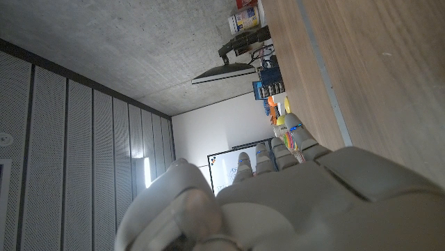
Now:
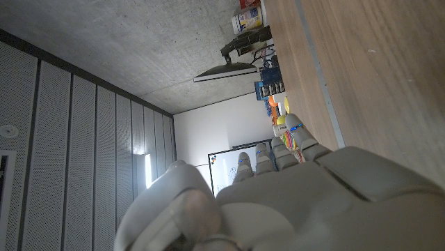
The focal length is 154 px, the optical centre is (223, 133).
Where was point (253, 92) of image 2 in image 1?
[251, 92]
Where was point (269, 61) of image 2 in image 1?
[268, 61]
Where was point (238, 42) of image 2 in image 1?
[236, 43]
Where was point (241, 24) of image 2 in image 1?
[238, 24]
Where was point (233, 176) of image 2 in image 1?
[233, 176]
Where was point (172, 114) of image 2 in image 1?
[170, 116]
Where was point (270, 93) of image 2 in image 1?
[270, 94]
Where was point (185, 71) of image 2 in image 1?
[183, 72]
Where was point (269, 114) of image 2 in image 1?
[267, 113]
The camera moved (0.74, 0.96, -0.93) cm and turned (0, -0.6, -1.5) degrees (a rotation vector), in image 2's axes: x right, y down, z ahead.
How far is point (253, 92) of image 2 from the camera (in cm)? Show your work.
Match in image 1: (251, 92)
Lens distortion: small
Corrected for the turn = (251, 92) rotated by (0, 0.6, 1.5) degrees = (254, 93)
Disparity in x = 254 - 253 = 1 px, too small to triangulate
Estimated depth ≈ 239.7 cm
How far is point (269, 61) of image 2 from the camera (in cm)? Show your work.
Match in image 1: (268, 61)
Lens distortion: small, but non-square pixels can throw off triangulation
Estimated depth ≈ 77.5 cm
